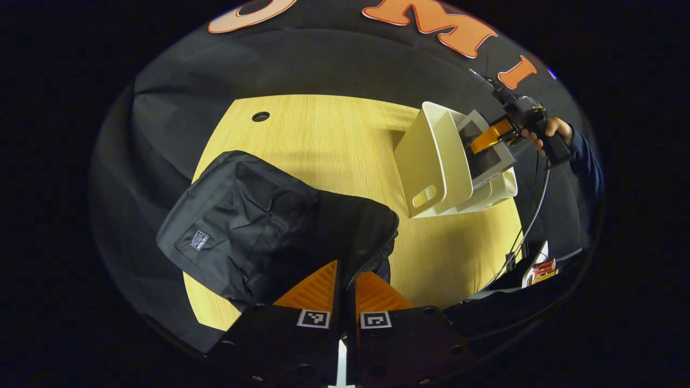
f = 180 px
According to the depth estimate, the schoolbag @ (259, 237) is 27 centimetres from the camera.
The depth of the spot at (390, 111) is 56 centimetres.
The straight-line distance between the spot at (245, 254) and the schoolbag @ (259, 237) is 5 centimetres.
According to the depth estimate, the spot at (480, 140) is 27 centimetres from the camera.
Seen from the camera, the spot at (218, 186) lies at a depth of 27 centimetres.
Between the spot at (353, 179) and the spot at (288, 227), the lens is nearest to the spot at (288, 227).
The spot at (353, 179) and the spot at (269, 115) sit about 36 centimetres from each other.
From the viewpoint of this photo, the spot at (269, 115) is 45 centimetres away.
